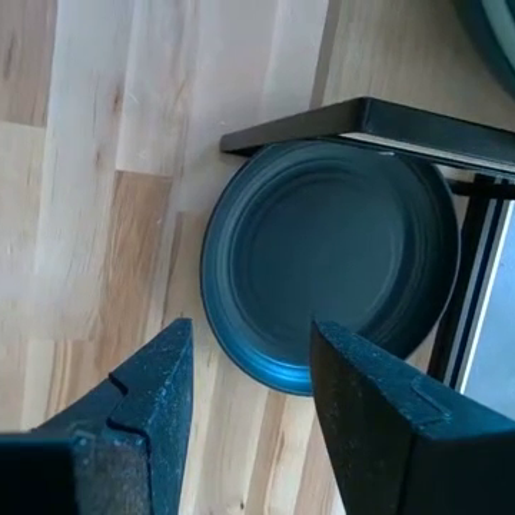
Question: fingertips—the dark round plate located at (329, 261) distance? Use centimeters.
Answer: 25.1 centimeters

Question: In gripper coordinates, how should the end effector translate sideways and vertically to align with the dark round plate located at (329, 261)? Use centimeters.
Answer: right: 7.7 centimeters, down: 6.8 centimeters

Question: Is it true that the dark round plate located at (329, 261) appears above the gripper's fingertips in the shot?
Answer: yes

